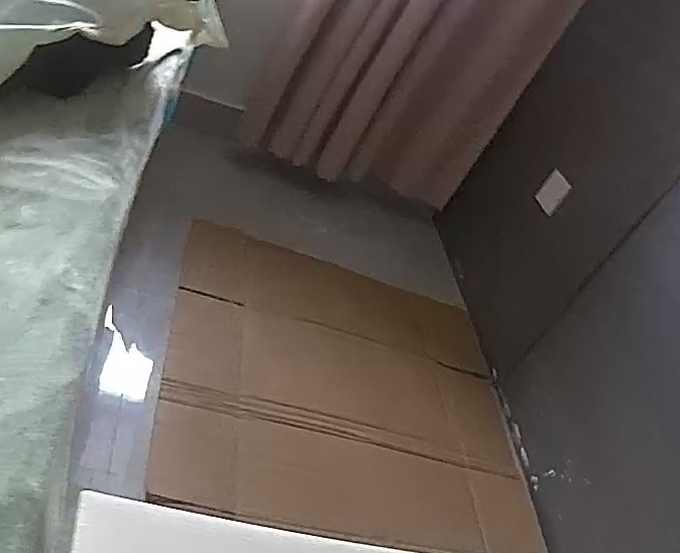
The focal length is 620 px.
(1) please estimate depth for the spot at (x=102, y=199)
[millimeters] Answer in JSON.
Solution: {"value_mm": 464}
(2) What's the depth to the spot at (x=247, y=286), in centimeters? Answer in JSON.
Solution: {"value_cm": 121.3}
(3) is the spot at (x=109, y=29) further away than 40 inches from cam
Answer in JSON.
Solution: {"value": false}
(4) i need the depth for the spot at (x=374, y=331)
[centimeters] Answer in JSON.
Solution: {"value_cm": 127.9}
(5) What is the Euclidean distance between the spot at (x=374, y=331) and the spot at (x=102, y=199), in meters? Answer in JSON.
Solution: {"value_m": 0.873}
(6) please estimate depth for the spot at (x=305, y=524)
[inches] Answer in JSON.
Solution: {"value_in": 32.6}
